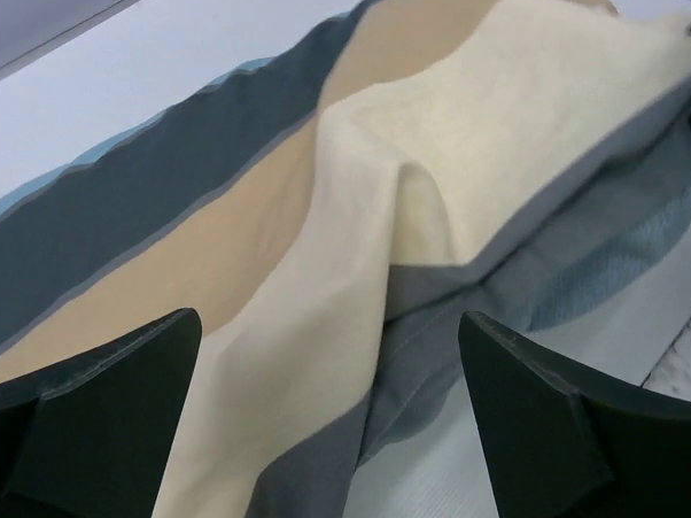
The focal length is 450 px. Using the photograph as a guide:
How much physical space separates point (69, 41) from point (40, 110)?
0.368ft

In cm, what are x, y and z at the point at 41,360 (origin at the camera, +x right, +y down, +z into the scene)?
(-22.9, 7.6, 33.4)

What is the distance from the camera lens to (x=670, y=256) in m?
0.42

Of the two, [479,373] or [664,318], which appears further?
[664,318]

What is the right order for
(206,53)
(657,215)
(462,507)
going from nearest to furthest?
(657,215) < (462,507) < (206,53)

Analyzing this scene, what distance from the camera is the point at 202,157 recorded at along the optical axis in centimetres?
41.0

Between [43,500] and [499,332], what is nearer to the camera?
[43,500]

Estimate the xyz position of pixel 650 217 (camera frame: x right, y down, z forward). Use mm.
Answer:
(145, -20, 211)

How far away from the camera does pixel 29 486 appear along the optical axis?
70 millimetres

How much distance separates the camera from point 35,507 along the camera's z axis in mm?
72

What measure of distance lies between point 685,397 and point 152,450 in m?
0.42

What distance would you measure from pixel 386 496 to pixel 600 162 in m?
0.27

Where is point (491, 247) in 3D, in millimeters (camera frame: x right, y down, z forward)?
(69, -6, 212)

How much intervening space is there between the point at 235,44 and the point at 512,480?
1.830 feet

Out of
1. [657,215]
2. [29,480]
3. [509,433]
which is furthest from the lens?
[657,215]

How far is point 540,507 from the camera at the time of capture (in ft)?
0.29

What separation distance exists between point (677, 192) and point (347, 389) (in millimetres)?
183

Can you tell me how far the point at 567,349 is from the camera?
37.7 centimetres

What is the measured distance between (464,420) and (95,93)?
1.696ft

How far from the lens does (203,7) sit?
56.9 cm

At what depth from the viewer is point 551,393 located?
0.279 feet

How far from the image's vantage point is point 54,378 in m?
0.09
